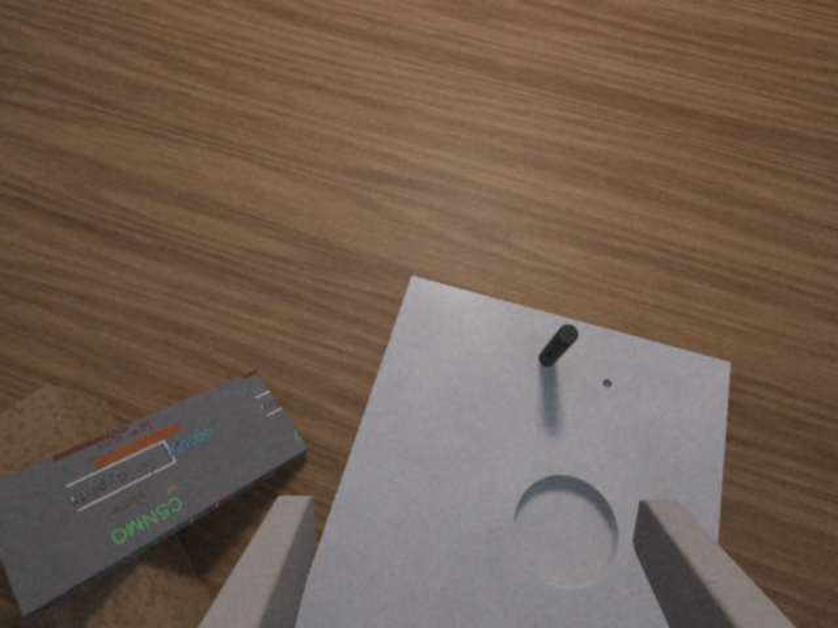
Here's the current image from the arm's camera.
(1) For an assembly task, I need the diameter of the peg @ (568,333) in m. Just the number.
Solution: 0.01
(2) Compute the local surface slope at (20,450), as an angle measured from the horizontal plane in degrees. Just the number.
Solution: 0
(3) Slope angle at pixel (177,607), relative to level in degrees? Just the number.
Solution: 90
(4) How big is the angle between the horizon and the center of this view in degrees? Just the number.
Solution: 69
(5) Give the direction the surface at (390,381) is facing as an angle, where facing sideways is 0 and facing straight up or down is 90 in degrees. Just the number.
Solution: 90
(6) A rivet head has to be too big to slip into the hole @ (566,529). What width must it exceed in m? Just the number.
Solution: 0.05
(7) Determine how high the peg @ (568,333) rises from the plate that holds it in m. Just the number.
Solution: 0.04
